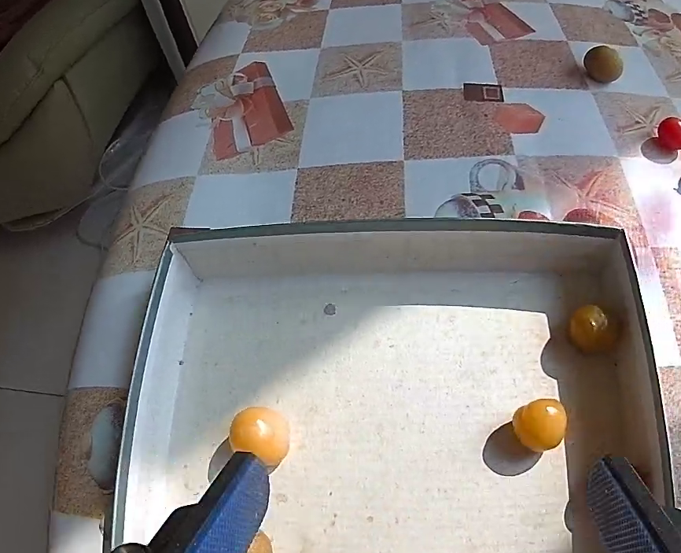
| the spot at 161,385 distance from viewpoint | 20.7cm |
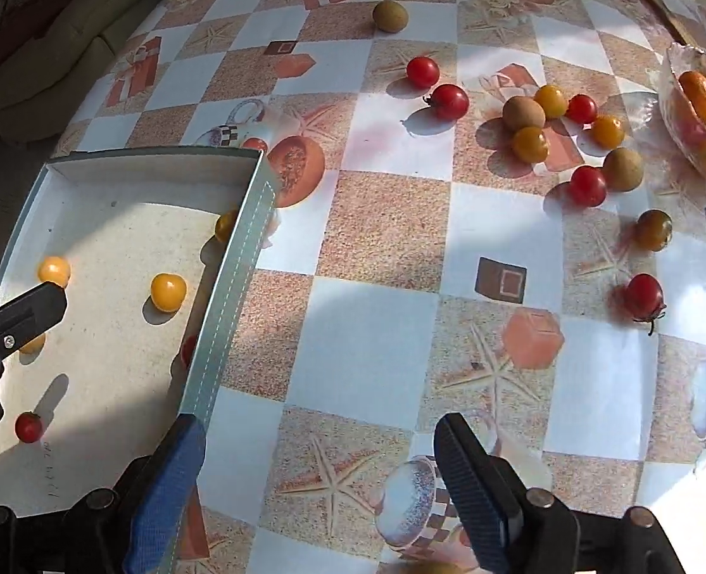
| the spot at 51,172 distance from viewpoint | 23.7cm |
